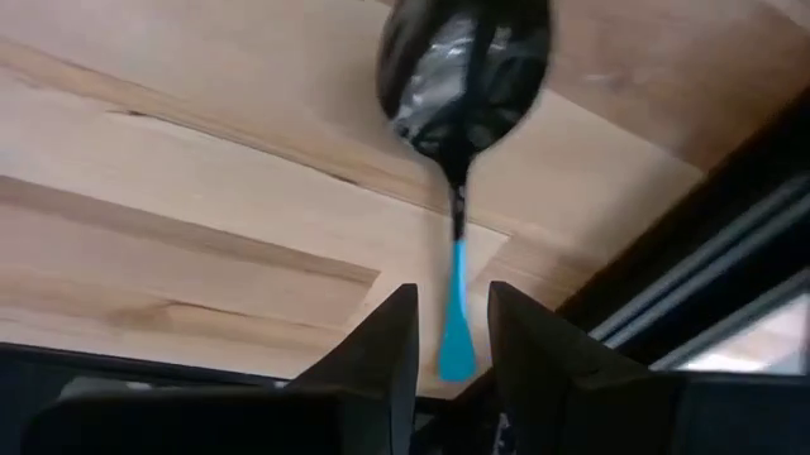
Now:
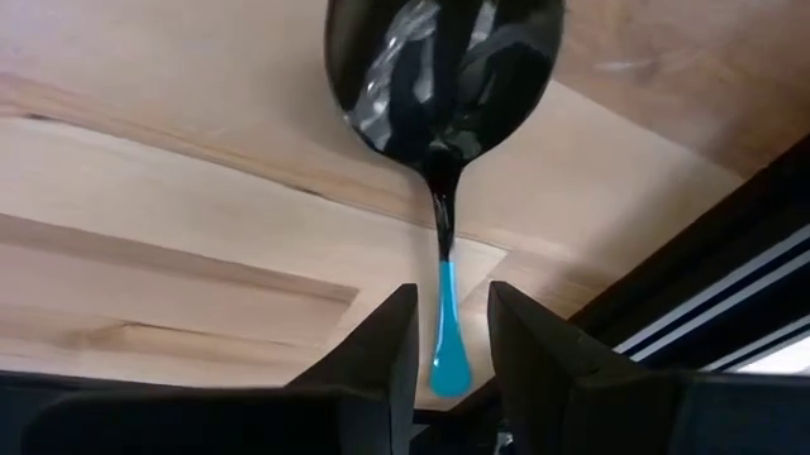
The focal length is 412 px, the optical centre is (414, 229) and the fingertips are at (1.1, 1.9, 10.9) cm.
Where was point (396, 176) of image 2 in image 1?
[418, 167]
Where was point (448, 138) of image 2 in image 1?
[464, 131]
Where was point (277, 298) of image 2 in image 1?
[306, 279]
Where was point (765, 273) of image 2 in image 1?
[722, 257]
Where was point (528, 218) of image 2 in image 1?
[526, 204]
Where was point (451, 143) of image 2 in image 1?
[466, 136]
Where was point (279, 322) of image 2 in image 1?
[305, 303]
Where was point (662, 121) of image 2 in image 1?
[636, 123]
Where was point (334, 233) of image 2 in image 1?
[363, 217]
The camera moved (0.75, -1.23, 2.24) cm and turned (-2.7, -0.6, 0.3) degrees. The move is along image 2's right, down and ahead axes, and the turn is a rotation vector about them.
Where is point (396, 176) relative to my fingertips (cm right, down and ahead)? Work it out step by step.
Match in image 1: (418, 167)
Lens distortion: small
Corrected for the turn = (418, 167) rotated by (2.7, 0.6, -0.3) degrees = (422, 147)
Parallax in y = 147 - 176 = -29 px
Pixels from centre = 147 - 229 = -82 px
Depth = (focal length × move down - pixels from centre × move ahead) / parallax = (412 × (-1.23) - (-82) × 2.24) / (-29) = (-506.76 - (-183.68)) / (-29) = -323.08 / (-29) = 11.1 cm
Right of the camera = (x - centre x) × depth / focal length = (396 - 414) × 11.1 / 412 = -0.5 cm
Down from the camera = (y - centre y) × depth / focal length = (176 - 229) × 11.1 / 412 = -1.4 cm
Offset = (right, down, depth) - fingertips = (-0.5, -1.4, 11.1) - (1.1, 1.9, 10.9) = (-1.6, -3.3, 0.2) cm
Between the fingers? no
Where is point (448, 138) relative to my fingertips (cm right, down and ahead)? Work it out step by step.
Match in image 1: (464, 131)
Lens distortion: small
Corrected for the turn = (464, 131) rotated by (2.7, 0.6, -0.3) degrees = (468, 110)
Parallax in y = 110 - 138 = -28 px
Pixels from centre = 110 - 229 = -119 px
Depth = (focal length × move down - pixels from centre × move ahead) / parallax = (412 × (-1.23) - (-119) × 2.24) / (-28) = (-506.76 - (-266.56)) / (-28) = -240.2 / (-28) = 8.6 cm
Right of the camera = (x - centre x) × depth / focal length = (448 - 414) × 8.6 / 412 = 0.7 cm
Down from the camera = (y - centre y) × depth / focal length = (138 - 229) × 8.6 / 412 = -1.9 cm
Offset = (right, down, depth) - fingertips = (0.7, -1.9, 8.6) - (1.1, 1.9, 10.9) = (-0.4, -3.8, -2.3) cm
Between the fingers? no
